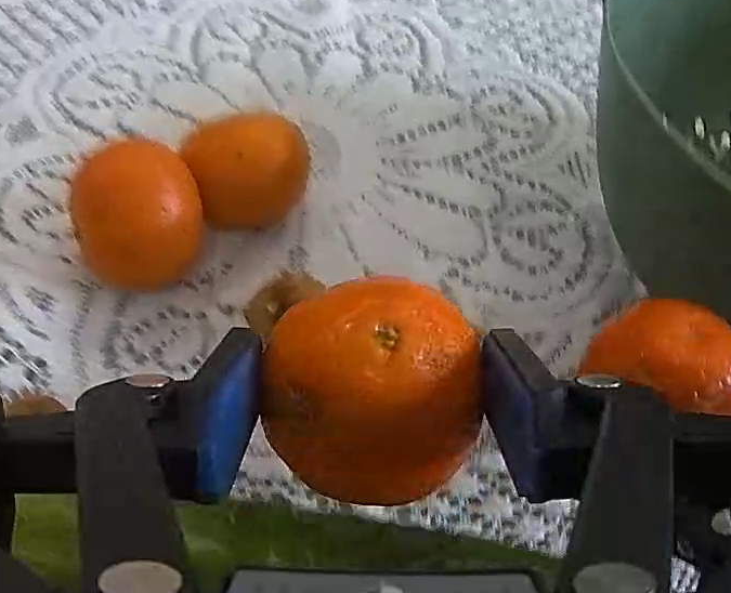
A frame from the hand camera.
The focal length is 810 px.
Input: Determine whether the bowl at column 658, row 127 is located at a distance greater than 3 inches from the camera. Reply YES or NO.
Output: YES
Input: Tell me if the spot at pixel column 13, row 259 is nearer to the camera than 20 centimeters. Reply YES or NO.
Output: NO
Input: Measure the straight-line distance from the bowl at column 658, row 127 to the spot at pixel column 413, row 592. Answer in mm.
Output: 172 millimeters
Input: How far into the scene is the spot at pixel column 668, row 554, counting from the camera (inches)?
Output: 2.7 inches
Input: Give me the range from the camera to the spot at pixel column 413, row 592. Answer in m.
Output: 0.066 meters
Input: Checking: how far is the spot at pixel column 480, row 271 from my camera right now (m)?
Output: 0.275 meters
